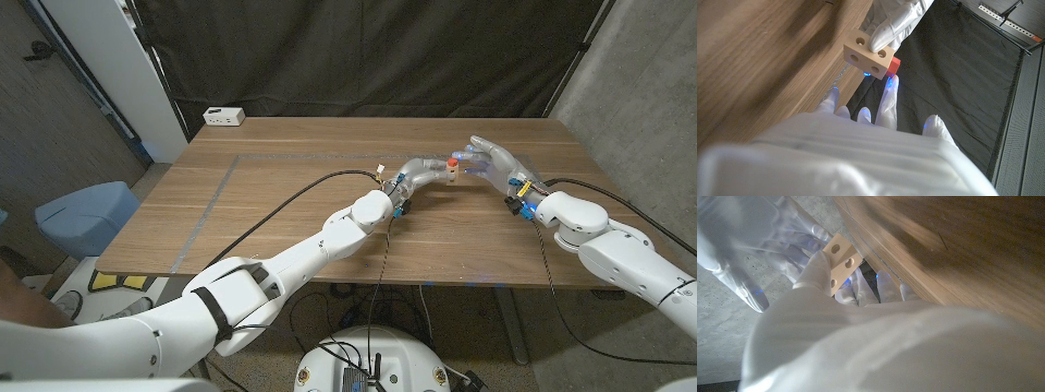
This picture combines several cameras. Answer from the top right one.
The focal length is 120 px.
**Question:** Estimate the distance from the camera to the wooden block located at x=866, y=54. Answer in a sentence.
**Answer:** That's 14.8 cm.

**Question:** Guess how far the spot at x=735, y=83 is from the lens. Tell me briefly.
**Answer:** Approximately 14.3 cm.

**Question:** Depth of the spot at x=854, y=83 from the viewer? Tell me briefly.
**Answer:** About 55.3 cm from the camera.

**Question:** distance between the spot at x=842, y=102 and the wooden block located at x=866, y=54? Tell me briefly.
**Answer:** About 41.4 cm, straight-line.

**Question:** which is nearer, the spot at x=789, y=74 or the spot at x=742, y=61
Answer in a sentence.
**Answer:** It looks like the spot at x=742, y=61 is nearer.

